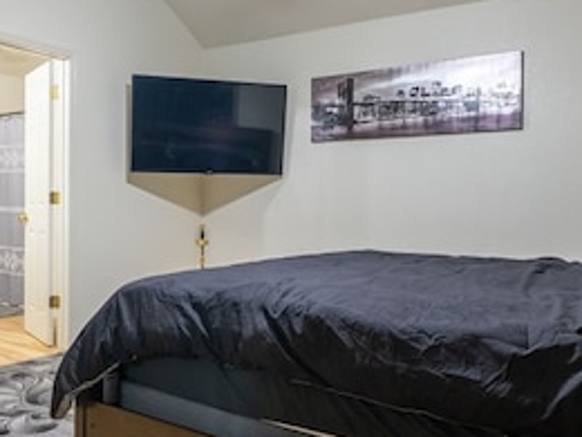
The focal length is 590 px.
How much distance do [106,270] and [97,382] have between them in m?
2.35

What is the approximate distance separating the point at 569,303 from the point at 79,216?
10.3ft

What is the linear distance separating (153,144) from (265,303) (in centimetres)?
284

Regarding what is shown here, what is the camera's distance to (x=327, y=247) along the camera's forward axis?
4.62 meters

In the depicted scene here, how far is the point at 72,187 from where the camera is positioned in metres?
3.95

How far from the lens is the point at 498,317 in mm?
1689

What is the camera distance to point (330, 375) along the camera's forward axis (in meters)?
1.62

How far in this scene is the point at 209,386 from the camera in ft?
6.01

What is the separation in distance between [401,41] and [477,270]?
2109mm

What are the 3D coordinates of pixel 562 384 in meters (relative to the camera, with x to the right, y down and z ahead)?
(0.57, 0.36, 1.36)

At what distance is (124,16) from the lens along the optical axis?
4.30 meters

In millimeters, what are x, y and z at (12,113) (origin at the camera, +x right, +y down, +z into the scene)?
(-2762, -1035, 5456)

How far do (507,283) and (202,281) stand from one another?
1.20 m

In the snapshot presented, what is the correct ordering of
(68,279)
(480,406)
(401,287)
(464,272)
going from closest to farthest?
(480,406), (401,287), (464,272), (68,279)

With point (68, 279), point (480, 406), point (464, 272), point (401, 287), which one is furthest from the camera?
point (68, 279)

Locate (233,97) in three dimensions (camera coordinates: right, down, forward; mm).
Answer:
(-480, -947, 4584)

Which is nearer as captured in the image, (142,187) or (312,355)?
(312,355)

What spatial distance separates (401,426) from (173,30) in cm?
407

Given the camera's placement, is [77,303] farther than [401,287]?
Yes

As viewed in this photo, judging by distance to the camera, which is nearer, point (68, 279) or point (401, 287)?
point (401, 287)

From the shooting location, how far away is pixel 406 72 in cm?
428

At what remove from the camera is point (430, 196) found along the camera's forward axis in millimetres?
4244

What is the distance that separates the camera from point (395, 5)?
13.8 feet
